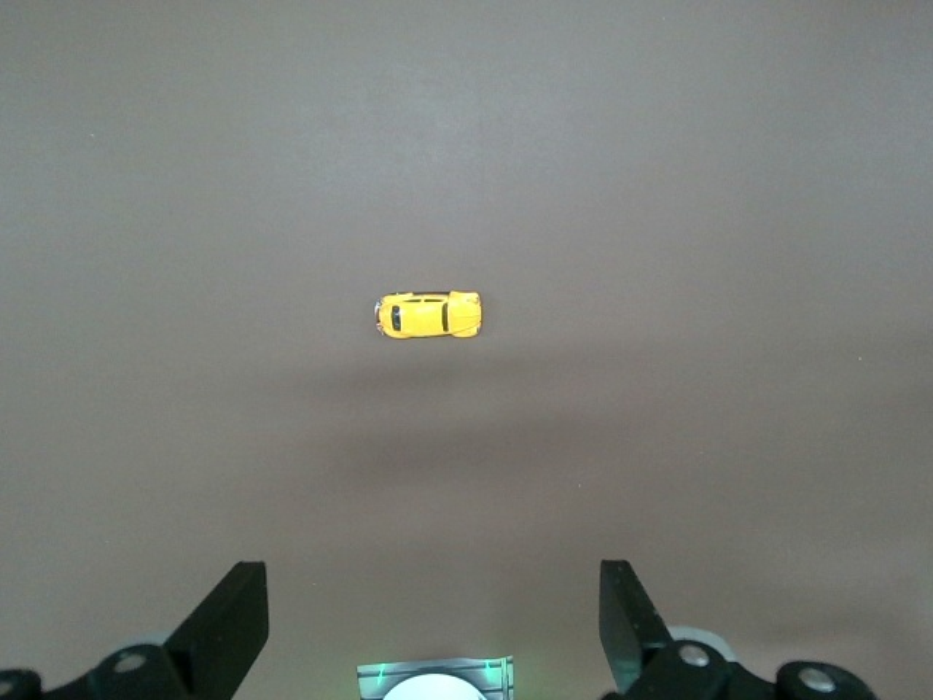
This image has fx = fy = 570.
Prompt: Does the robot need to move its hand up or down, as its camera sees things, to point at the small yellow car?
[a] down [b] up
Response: b

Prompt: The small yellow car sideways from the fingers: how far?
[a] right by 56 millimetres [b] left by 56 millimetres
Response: b

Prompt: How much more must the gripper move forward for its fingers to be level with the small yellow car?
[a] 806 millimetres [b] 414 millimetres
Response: b

